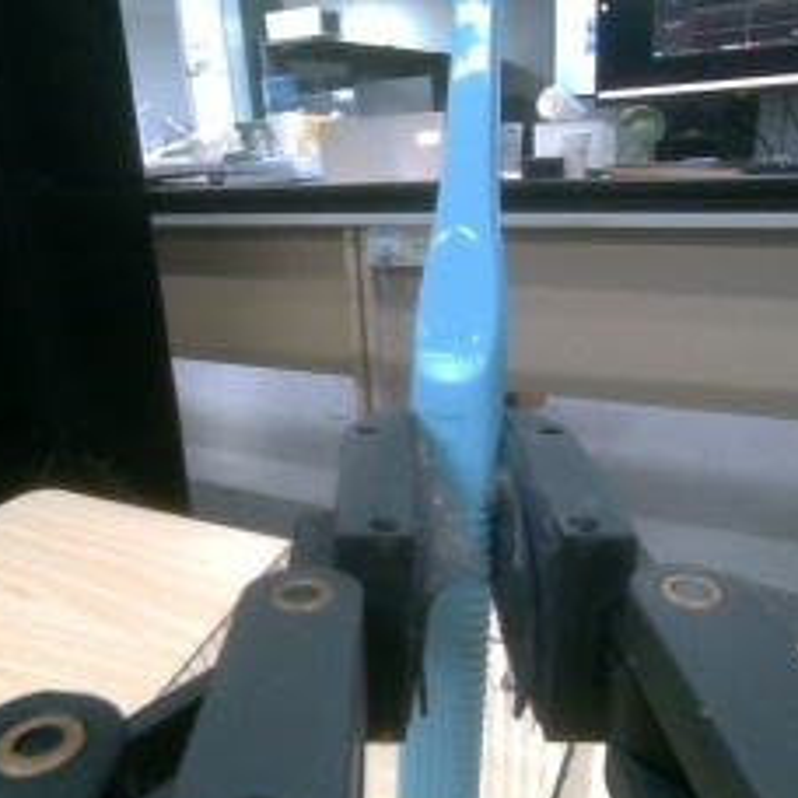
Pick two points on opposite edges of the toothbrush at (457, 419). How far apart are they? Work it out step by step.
Physical span ≈ 1.1 cm
Opposite edges: (419, 418), (503, 421)
Span in the image = sqrt((503 - 419)^2 + (421 - 418)^2) = 84 px
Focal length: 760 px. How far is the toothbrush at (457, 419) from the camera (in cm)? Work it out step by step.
Distance from the camera = focal length * physical span / span in the image = 760 * 1.1 / 84 = 10.0 cm
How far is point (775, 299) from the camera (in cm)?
125.1
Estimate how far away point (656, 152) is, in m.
1.77
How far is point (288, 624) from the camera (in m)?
0.07
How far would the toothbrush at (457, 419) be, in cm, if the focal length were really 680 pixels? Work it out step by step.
Distance from the camera = focal length * physical span / span in the image = 680 * 1.1 / 84 = 8.9 cm
